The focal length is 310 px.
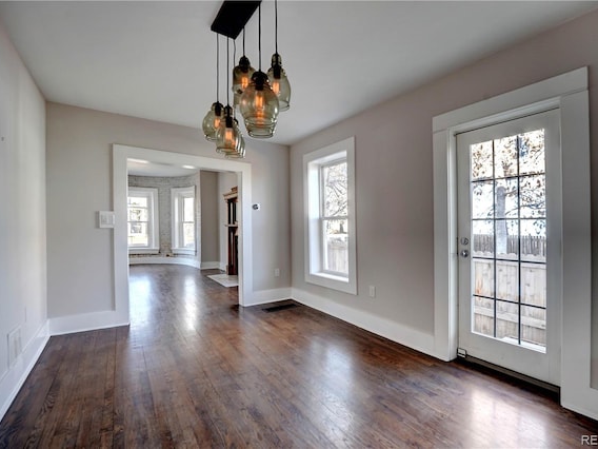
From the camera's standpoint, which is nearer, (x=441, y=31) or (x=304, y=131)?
(x=441, y=31)

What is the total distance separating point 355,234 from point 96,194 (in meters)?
2.93

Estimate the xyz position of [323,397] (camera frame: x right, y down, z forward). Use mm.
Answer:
(169, 1157, 2043)

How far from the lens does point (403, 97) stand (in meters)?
2.92

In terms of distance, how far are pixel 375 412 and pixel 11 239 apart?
2.67 m

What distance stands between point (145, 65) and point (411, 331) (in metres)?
3.24

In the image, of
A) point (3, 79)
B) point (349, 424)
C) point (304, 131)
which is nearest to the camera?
point (349, 424)

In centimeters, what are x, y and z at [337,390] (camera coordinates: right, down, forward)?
(27, 116, 213)

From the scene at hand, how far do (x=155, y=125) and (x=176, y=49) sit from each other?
1.77 metres

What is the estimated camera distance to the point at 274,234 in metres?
4.73

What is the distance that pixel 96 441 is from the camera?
169 cm

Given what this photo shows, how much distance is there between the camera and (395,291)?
3044 millimetres

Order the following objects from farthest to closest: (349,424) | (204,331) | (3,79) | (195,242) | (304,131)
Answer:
(195,242) > (304,131) > (204,331) > (3,79) > (349,424)

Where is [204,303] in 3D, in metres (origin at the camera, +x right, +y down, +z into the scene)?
(-1.39, 1.17, 4.63)

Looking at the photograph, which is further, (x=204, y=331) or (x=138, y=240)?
(x=138, y=240)

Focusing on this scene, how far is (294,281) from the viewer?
478 cm

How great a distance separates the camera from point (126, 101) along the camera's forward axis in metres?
3.23

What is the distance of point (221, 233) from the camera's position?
8204 mm

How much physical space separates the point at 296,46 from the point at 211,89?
1.07 m

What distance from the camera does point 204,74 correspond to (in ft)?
8.63

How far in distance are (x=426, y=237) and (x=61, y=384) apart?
10.1 ft

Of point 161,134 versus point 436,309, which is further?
point 161,134

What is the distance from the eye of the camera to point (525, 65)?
2.05m
